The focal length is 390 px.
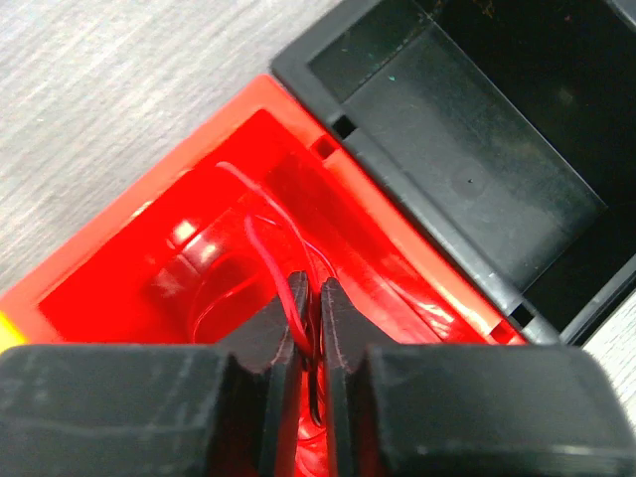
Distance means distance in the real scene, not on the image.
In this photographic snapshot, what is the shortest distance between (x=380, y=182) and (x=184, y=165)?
0.067m

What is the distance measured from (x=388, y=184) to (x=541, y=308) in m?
0.119

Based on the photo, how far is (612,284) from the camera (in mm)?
172

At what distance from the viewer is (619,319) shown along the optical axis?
21.5 cm

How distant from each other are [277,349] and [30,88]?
9.07 inches

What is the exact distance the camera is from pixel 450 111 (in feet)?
0.707

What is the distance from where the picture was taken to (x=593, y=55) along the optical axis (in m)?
0.162

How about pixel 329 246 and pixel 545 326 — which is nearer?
pixel 545 326

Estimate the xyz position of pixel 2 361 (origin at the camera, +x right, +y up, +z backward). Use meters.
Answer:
(-0.028, -0.011, -0.034)

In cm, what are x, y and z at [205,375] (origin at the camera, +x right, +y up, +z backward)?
(-1.2, -1.5, -4.2)

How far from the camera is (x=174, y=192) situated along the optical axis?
0.137 meters

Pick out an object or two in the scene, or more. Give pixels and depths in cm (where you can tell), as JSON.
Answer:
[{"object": "single red wire", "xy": [273, 267]}, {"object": "red bin", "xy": [149, 258], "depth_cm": 17.2}]

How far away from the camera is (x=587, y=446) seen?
0.030m

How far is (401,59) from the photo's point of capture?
215 mm

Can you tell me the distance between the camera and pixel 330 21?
0.447ft

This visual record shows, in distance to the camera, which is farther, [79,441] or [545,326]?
[545,326]

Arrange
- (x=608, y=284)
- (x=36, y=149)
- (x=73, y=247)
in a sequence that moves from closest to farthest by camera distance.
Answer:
(x=73, y=247) < (x=608, y=284) < (x=36, y=149)

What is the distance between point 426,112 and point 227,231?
0.415 feet
